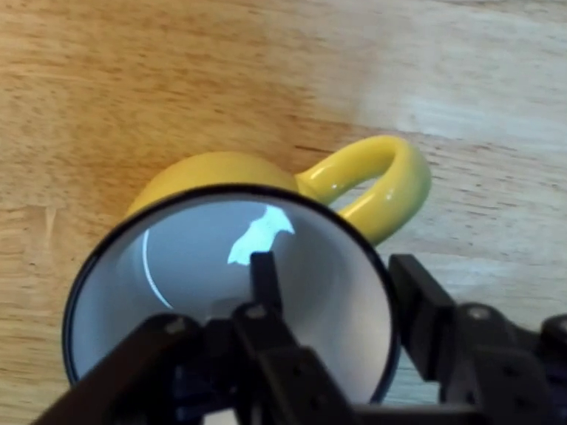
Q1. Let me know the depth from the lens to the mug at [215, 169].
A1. 18.9 cm

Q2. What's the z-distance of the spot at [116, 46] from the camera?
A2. 20.5 cm

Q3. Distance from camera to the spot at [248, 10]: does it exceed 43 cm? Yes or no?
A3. No

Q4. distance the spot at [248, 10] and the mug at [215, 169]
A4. 6.6 cm

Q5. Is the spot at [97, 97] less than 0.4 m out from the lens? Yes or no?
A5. Yes

